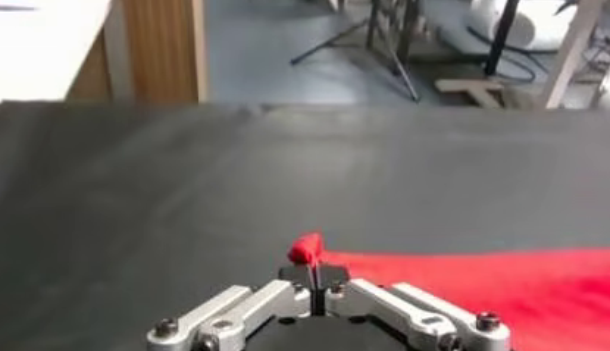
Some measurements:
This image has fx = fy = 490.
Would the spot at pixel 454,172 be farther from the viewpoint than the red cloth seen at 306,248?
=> Yes.
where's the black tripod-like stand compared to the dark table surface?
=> it's on the floor beyond the far edge of the dark surface.
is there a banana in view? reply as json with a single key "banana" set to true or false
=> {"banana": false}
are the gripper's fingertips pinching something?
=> yes, looks like it
